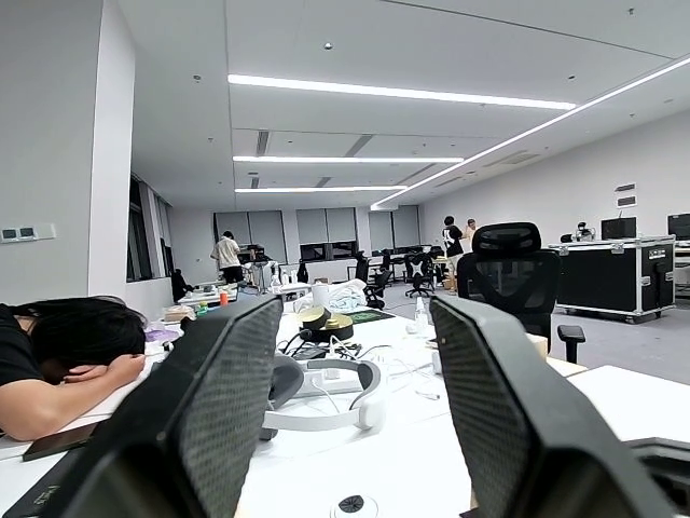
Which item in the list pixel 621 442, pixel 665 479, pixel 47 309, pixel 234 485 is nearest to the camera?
pixel 621 442

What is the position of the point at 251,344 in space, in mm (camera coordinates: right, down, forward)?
(-25, 15, 80)

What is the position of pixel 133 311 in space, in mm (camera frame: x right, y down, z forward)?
(-685, 88, 1023)

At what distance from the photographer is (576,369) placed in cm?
69.7

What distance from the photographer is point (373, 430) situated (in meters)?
0.541

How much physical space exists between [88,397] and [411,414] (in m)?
0.727

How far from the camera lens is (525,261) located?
64.16 inches

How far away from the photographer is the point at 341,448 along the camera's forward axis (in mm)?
495

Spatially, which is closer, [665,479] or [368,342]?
[665,479]

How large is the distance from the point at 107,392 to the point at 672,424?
1131 mm

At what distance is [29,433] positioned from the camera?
2.019 feet

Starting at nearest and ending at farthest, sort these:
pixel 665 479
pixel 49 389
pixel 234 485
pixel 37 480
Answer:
pixel 234 485 → pixel 665 479 → pixel 37 480 → pixel 49 389

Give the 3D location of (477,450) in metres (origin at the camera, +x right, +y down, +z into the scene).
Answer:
(0.027, 0.036, 0.070)

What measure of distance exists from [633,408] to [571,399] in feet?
2.135

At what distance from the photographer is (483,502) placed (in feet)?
0.221

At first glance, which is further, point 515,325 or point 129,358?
point 129,358

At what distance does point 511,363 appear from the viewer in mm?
62

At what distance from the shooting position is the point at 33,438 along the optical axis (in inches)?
24.29

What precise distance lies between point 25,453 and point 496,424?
0.825 m

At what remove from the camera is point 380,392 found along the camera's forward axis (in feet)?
1.764

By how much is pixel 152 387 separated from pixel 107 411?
89.1 cm

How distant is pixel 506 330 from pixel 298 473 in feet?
1.530

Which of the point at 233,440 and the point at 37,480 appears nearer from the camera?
the point at 233,440
